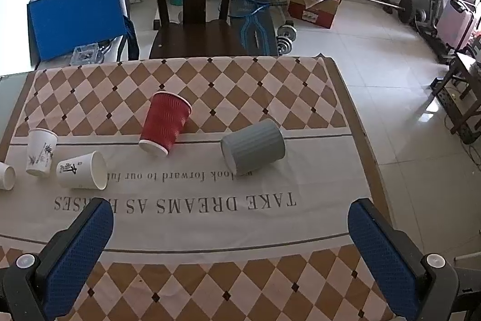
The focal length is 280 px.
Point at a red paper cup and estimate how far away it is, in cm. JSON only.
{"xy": [168, 115], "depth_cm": 54.4}
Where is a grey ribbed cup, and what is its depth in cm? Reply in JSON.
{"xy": [256, 146], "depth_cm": 50.6}
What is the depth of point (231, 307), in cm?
40.1
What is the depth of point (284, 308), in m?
0.40
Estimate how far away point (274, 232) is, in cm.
48.7
